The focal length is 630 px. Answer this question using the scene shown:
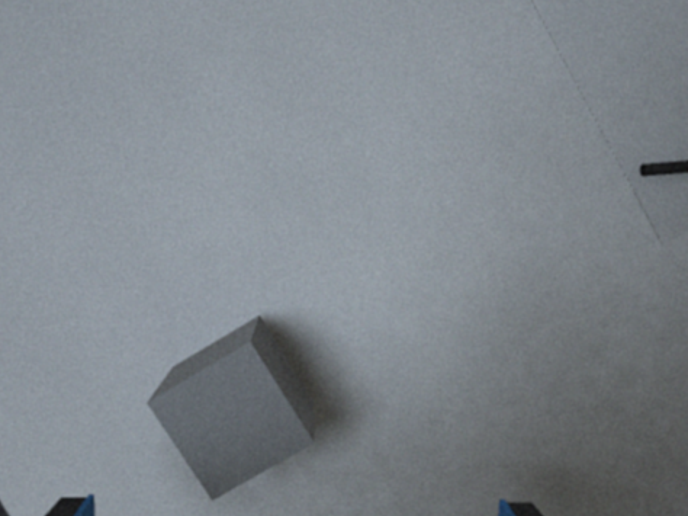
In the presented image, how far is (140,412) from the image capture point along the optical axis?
17.5cm

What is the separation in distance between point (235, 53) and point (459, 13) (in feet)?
0.190

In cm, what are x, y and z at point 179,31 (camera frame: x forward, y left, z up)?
(16.3, 4.3, 5.8)

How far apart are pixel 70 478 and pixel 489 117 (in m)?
0.155

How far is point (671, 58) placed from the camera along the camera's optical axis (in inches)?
6.73

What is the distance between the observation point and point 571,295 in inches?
7.01

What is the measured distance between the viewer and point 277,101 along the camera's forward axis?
0.167 meters

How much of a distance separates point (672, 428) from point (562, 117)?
93 millimetres

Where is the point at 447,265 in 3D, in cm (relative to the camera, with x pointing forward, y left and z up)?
(17.5, -2.8, -0.2)

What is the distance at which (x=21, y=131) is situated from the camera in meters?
0.164

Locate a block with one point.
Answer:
(235, 409)

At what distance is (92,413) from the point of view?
0.573 ft

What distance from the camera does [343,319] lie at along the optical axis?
0.575ft

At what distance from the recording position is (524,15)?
0.168 meters
